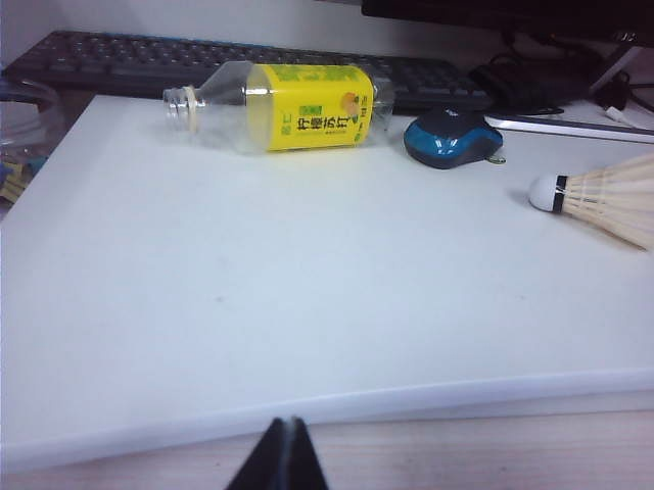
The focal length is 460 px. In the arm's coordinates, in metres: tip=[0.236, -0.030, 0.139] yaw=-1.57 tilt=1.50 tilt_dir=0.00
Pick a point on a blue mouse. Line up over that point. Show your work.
Blue mouse: at (446, 138)
Going straight down, the gripper lands: below the picture
Offset right in the picture: about 0.098 m
Offset up in the picture: about 0.301 m
Picture right, in the arm's axes = (cos(yaw), sin(yaw)) = (cos(-1.57), sin(-1.57)) = (0.001, -1.000)
Picture up, in the arm's axes = (-sin(yaw), cos(yaw)) = (1.000, 0.001)
Move = offset right * picture right + offset up * picture up = 0.098 * (0.001, -1.000) + 0.301 * (1.000, 0.001) = (0.301, -0.098) m
New position = tip + move = (0.236, -0.030) + (0.301, -0.098) = (0.537, -0.128) m
Distance to move = sqrt(0.301^2 + (-0.098)^2) = 0.317 m
Already lined up (within 0.02 m)? 0.317 >= 0.02, so no
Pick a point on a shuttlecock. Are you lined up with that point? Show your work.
Shuttlecock: at (611, 198)
Going straight down, the gripper lands: below the picture
Offset right in the picture: about 0.198 m
Offset up in the picture: about 0.226 m
Picture right, in the arm's axes = (cos(yaw), sin(yaw)) = (cos(-1.57), sin(-1.57)) = (0.001, -1.000)
Picture up, in the arm's axes = (-sin(yaw), cos(yaw)) = (1.000, 0.001)
Move = offset right * picture right + offset up * picture up = 0.198 * (0.001, -1.000) + 0.226 * (1.000, 0.001) = (0.226, -0.198) m
New position = tip + move = (0.236, -0.030) + (0.226, -0.198) = (0.462, -0.228) m
Distance to move = sqrt(0.226^2 + (-0.198)^2) = 0.300 m
Lined up (within 0.02 m)? 0.300 >= 0.02, so no
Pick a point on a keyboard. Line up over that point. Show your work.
Keyboard: at (130, 65)
Going straight down, the gripper lands: below the picture
Offset right in the picture: about -0.178 m
Offset up in the picture: about 0.377 m
Picture right, in the arm's axes = (cos(yaw), sin(yaw)) = (cos(-1.57), sin(-1.57)) = (0.001, -1.000)
Picture up, in the arm's axes = (-sin(yaw), cos(yaw)) = (1.000, 0.001)
Move = offset right * picture right + offset up * picture up = -0.178 * (0.001, -1.000) + 0.377 * (1.000, 0.001) = (0.377, 0.178) m
New position = tip + move = (0.236, -0.030) + (0.377, 0.178) = (0.613, 0.148) m
Distance to move = sqrt(0.377^2 + 0.178^2) = 0.417 m
Already lined up (within 0.02 m)? 0.417 >= 0.02, so no
